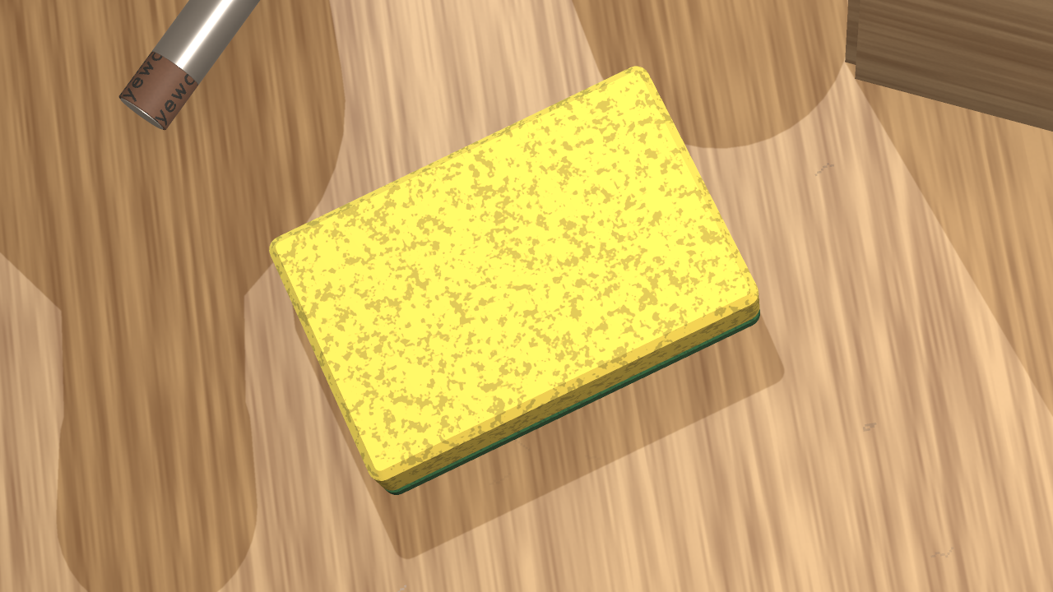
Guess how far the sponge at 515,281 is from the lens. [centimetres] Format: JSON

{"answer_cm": 55.6}

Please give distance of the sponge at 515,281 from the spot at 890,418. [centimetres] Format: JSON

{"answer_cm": 9.5}

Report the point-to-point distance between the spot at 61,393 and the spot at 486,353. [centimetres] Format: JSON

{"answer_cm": 11.2}

